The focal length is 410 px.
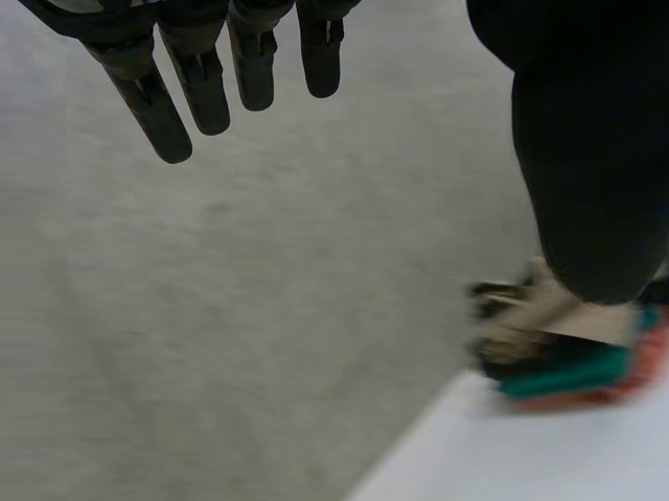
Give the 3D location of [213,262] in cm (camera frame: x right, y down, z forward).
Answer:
(-21.7, 1.5, 73.1)

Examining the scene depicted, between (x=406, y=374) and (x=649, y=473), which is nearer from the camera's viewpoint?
(x=649, y=473)

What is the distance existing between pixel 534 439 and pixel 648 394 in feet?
0.51

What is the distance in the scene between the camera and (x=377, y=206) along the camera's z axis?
100.3 cm

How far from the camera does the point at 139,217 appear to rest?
690mm

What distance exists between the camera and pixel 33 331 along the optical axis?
1.825ft

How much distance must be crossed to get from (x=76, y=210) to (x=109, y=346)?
222mm

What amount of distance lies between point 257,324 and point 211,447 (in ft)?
0.69

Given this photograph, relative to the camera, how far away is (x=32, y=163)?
24.86 inches

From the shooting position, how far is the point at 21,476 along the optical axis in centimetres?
50.0

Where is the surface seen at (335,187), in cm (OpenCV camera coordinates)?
(-0.1, -15.5, 95.2)

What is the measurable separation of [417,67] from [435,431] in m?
1.10

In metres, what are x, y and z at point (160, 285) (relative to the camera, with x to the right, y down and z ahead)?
(-0.286, 0.051, 0.668)

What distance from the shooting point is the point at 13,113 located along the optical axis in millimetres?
641

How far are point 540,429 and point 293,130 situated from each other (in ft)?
2.48

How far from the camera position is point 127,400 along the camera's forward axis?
1.923ft

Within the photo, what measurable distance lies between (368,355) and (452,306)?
29.9cm

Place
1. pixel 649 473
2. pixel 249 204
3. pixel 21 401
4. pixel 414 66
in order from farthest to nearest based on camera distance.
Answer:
pixel 414 66, pixel 249 204, pixel 21 401, pixel 649 473

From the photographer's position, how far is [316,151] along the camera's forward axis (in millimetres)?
961

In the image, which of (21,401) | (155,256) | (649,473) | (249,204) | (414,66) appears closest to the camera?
(649,473)

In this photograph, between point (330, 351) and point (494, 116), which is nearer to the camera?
point (330, 351)

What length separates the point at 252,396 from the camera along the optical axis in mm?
683

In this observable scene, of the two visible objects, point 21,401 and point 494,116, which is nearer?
point 21,401
